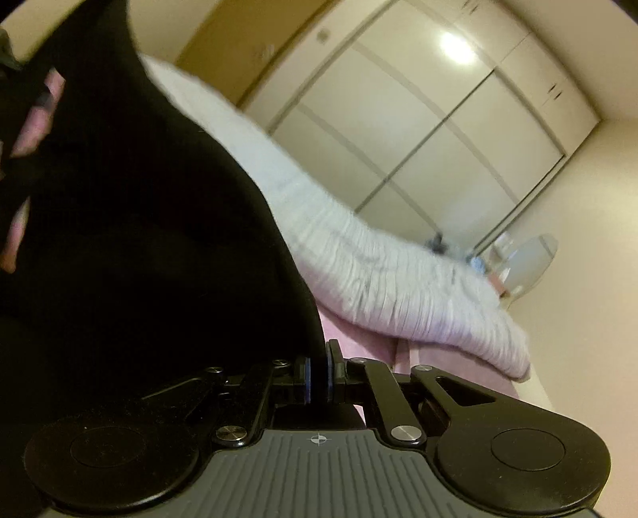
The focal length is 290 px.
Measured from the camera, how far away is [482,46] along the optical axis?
4.589 ft

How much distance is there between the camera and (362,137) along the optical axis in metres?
1.92

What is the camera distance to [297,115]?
6.301 ft

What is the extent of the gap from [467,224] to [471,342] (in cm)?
152.7

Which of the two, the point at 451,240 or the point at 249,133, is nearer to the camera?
the point at 249,133

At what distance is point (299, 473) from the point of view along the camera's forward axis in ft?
0.15

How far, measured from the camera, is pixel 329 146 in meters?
1.99

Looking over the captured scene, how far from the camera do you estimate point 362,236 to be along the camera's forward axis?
86.9 centimetres

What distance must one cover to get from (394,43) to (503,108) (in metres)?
0.90

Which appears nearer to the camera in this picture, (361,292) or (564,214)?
(361,292)

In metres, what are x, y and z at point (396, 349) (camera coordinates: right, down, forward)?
(0.232, 0.208, 0.815)

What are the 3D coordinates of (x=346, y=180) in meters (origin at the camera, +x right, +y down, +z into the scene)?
(0.223, -0.692, 2.066)

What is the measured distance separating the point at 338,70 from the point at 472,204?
4.430 feet

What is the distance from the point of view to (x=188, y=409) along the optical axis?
64mm

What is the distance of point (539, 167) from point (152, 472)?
97.46 inches

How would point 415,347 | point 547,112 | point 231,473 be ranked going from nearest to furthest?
1. point 231,473
2. point 415,347
3. point 547,112

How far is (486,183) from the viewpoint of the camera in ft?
5.93

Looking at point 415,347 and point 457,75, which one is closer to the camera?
point 415,347

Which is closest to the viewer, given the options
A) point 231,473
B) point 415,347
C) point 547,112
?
point 231,473

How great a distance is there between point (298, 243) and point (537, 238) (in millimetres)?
1804

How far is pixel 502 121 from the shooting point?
1599mm

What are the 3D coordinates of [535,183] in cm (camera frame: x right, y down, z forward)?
(164.2, -69.5, 170.5)

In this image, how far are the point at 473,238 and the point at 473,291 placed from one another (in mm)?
1393
